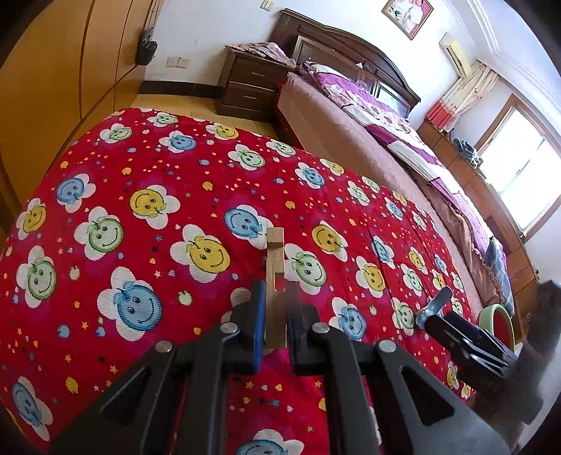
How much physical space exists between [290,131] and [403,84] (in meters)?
1.86

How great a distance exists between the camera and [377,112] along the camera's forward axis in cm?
140.2

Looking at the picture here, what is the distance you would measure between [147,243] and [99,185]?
0.07 metres

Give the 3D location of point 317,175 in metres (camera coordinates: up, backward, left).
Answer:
(0.065, -0.242, -0.046)

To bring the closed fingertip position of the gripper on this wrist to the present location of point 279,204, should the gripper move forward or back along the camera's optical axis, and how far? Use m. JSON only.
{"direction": "forward", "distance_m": 0.057}

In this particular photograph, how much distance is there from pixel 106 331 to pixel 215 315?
0.07 meters

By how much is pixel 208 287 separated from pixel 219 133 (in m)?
0.18

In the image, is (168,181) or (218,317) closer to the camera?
(218,317)

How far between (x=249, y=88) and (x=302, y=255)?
1.53m

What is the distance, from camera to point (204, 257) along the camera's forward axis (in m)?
0.13

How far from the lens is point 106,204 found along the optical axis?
0.386ft

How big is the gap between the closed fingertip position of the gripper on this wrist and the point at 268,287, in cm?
1.3

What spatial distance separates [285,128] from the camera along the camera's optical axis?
1.33m

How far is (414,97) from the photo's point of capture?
1.96 m

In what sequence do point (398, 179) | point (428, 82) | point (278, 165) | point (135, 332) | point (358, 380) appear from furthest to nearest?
point (428, 82)
point (398, 179)
point (278, 165)
point (135, 332)
point (358, 380)

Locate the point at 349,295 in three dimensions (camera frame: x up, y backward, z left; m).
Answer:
(-0.051, -0.159, -0.057)

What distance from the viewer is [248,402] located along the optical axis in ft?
0.29

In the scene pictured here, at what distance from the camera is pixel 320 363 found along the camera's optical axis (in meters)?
0.07

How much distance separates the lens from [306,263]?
15.9 centimetres

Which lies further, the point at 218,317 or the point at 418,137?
the point at 418,137

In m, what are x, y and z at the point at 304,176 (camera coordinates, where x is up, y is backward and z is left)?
(0.061, -0.231, -0.029)

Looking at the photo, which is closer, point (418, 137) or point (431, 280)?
point (431, 280)

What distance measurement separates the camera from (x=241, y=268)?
136 mm

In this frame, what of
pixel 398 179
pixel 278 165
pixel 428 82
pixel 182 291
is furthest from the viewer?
pixel 428 82

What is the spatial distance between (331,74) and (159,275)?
65.00 inches

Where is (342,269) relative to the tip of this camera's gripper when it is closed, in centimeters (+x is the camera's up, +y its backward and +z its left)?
(0.3, -4.1, -5.3)

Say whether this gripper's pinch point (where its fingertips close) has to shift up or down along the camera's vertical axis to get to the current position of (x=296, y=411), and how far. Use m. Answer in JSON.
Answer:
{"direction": "down", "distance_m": 0.068}
